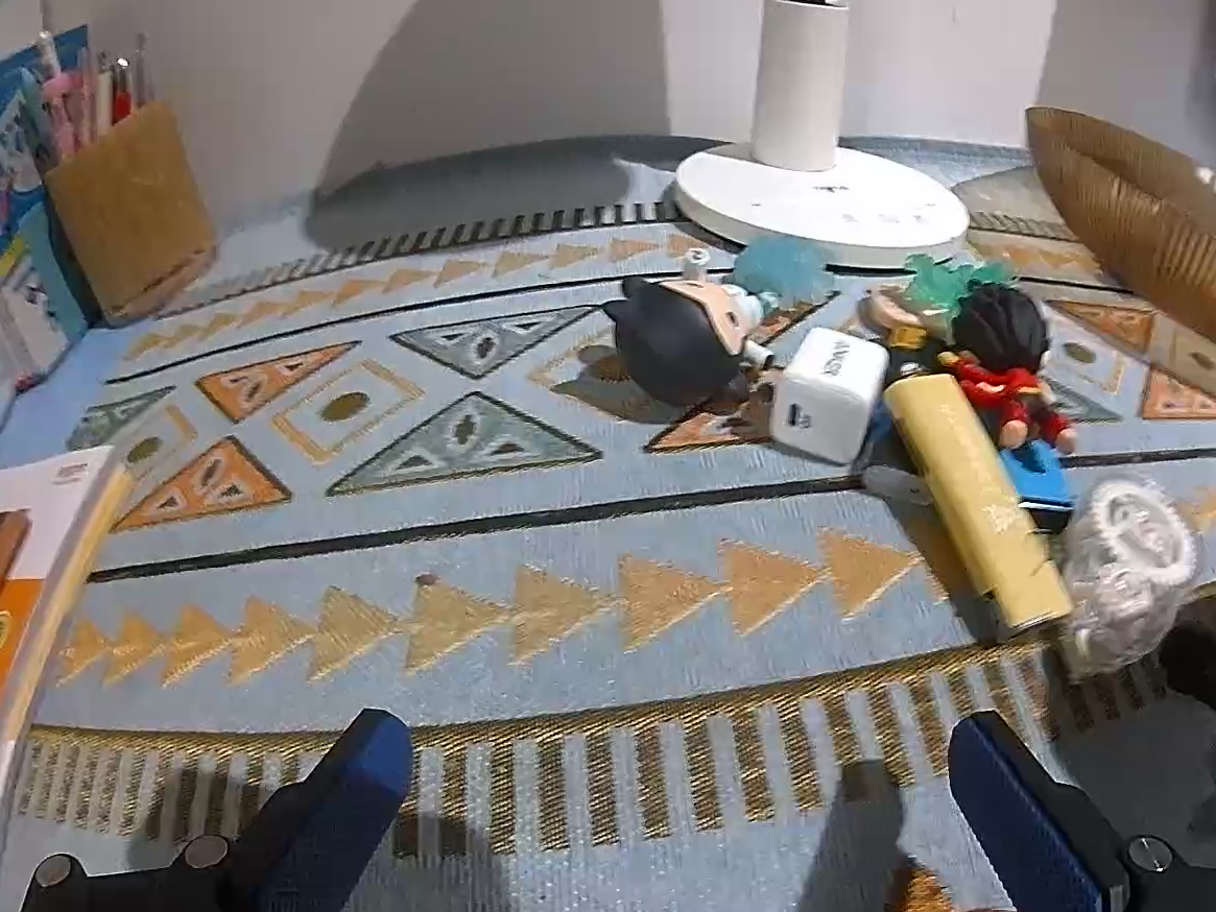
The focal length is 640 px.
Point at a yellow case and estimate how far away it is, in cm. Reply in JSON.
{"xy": [981, 507], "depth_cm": 15.2}
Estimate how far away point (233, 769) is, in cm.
12.0
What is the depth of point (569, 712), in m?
0.14
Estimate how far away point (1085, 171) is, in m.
0.23
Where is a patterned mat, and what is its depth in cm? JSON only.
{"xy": [496, 502], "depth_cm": 17.5}
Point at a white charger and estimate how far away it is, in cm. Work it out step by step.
Location: (830, 394)
Edges: (778, 375), (873, 409)
Apparent size = sqrt((873 - 778)**2 + (409 - 375)**2) = 101 px
Physical size ~ 2.8 cm
Distance = focal length * physical size / apparent size = 640 * 2.8 / 101 = 17.7 cm
